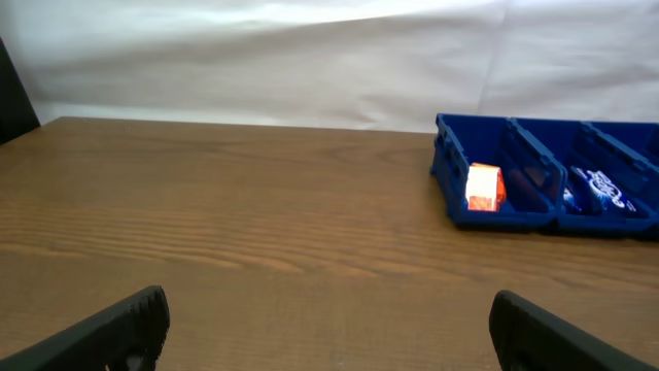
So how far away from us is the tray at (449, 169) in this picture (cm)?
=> 39.7 cm
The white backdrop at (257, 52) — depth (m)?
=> 0.559 m
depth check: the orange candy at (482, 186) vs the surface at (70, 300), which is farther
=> The orange candy at (482, 186)
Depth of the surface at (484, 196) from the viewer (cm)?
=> 37.2 cm
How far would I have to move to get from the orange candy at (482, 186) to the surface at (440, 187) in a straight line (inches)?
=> 3.3 in
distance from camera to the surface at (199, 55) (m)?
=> 0.573 m
